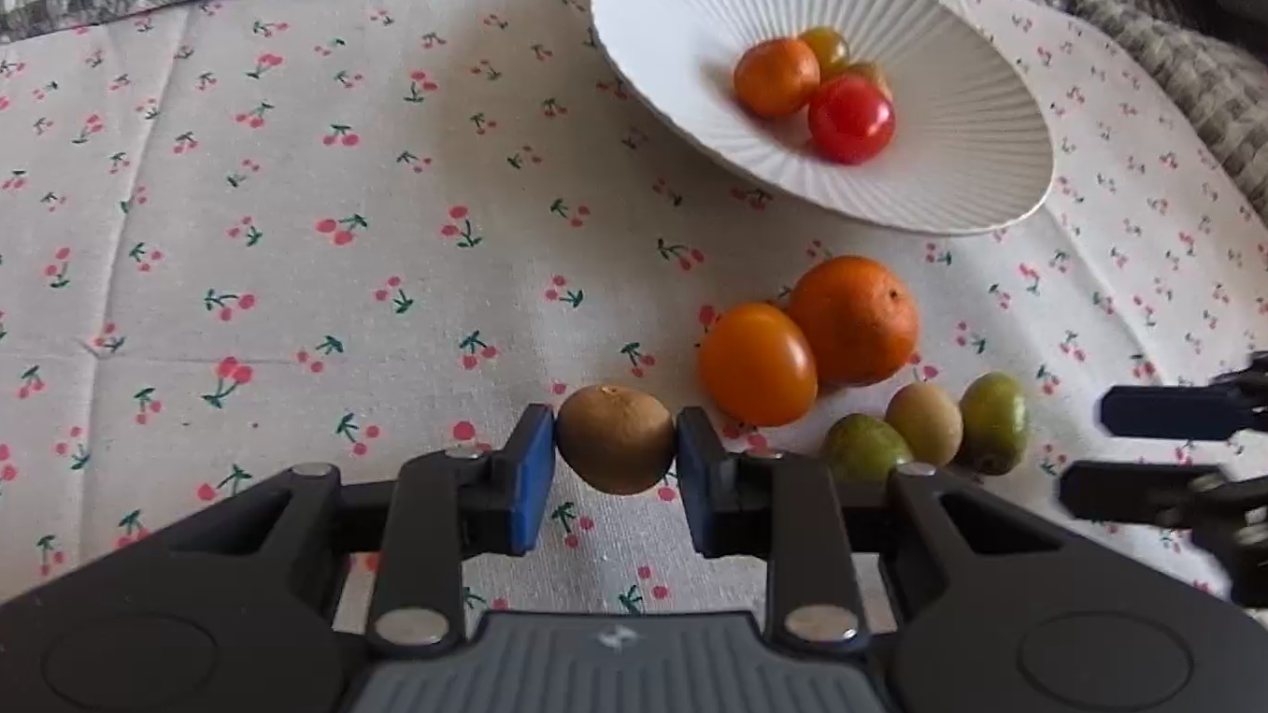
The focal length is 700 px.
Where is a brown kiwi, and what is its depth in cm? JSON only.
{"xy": [617, 439], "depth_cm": 13.8}
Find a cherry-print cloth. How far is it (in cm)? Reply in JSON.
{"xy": [252, 210], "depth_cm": 22.6}
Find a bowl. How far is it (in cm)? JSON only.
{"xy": [981, 192], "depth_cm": 25.3}
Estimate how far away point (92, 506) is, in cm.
14.9
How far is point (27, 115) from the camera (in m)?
0.23
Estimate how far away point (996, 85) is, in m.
0.30
